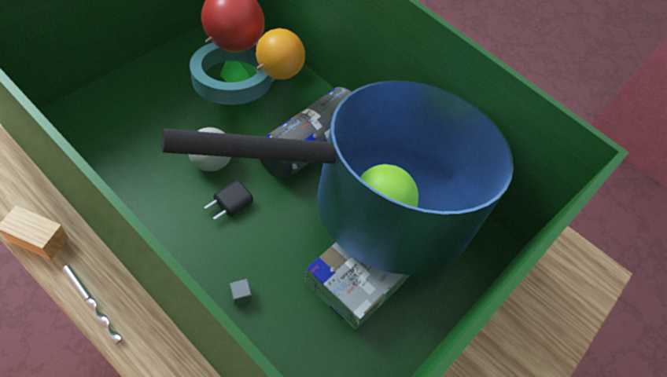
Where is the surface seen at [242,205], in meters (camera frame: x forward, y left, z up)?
(0.676, 0.114, -0.021)

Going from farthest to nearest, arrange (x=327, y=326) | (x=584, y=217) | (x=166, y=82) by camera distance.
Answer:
(x=584, y=217), (x=166, y=82), (x=327, y=326)

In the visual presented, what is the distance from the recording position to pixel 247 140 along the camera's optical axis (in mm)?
506

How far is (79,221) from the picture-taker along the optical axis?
65.5 centimetres

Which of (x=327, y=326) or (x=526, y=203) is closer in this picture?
(x=327, y=326)

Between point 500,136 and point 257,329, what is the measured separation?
0.351 metres

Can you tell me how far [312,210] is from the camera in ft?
2.301

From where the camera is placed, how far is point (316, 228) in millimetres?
689

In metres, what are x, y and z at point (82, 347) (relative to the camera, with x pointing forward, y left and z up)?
(1.240, 0.578, -0.367)

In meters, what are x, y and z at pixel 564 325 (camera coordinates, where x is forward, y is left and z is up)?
(0.666, -0.286, -0.170)

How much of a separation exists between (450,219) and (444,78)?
0.670 feet

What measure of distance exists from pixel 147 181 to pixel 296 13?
31.8 centimetres

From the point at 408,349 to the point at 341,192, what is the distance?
0.689 feet

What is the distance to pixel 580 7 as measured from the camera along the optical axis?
216.5 cm

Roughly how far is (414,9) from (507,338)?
1.328 ft

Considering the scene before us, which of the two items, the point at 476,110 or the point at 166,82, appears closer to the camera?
the point at 476,110

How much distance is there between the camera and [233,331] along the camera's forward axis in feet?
1.281

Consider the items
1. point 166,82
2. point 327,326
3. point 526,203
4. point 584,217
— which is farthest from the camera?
point 584,217

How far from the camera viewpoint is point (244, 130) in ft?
2.475

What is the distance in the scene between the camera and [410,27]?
2.084ft

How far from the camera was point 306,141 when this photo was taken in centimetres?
53.5

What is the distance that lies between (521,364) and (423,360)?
0.120 metres
